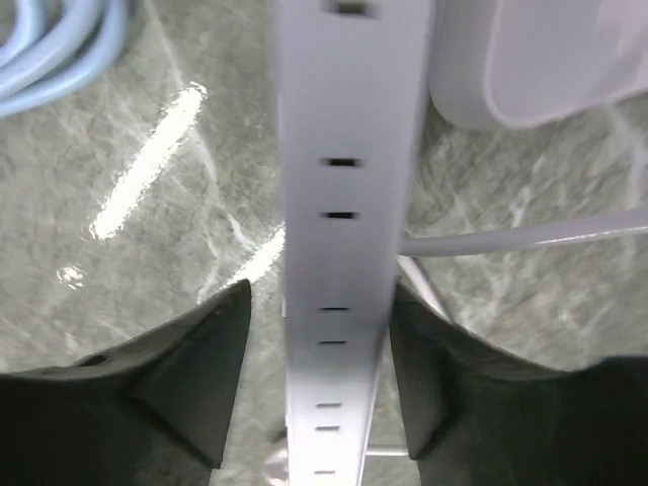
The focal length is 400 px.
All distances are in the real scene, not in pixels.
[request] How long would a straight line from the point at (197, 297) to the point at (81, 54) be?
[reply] Around 119 millimetres, point to point.
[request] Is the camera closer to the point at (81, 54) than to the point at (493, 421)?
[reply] No
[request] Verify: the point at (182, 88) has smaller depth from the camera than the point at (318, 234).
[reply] No
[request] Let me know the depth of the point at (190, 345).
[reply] Estimated at 88 millimetres.
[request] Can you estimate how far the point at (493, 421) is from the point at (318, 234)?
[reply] Looks like 57 millimetres.
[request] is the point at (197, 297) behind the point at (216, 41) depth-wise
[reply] Yes
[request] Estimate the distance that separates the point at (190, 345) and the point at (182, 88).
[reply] It's about 106 millimetres.
